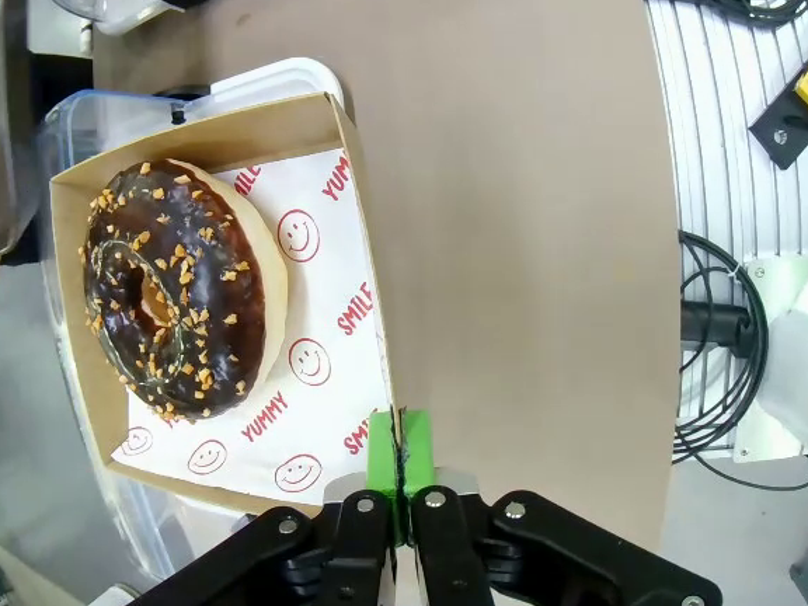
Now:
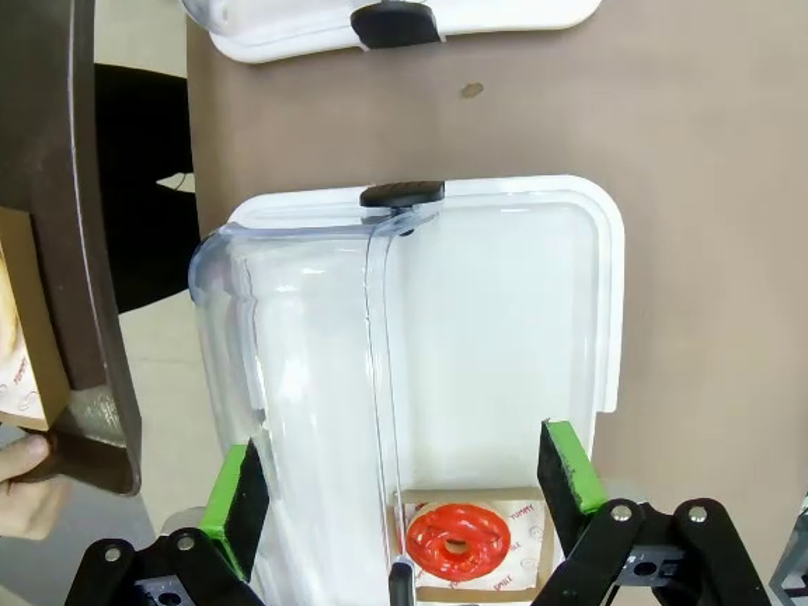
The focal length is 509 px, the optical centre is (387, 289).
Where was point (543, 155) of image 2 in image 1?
[292, 52]
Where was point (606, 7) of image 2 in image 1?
out of view
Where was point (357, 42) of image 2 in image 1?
[169, 6]
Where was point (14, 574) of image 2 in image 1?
[58, 565]
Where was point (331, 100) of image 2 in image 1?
[165, 50]
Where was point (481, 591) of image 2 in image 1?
hidden
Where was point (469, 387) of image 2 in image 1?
hidden
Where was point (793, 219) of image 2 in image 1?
[546, 54]
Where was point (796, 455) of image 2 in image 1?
[635, 333]
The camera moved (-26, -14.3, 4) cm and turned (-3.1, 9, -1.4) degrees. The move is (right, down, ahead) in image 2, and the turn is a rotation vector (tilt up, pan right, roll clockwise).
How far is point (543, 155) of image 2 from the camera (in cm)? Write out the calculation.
In image 1: (292, 52)
Lens distortion: too large to triangulate
Estimated depth ≈ 35.4 cm
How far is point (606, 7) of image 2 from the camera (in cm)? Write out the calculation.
In image 1: out of view, so can't triangulate
Estimated depth ≈ 31.6 cm
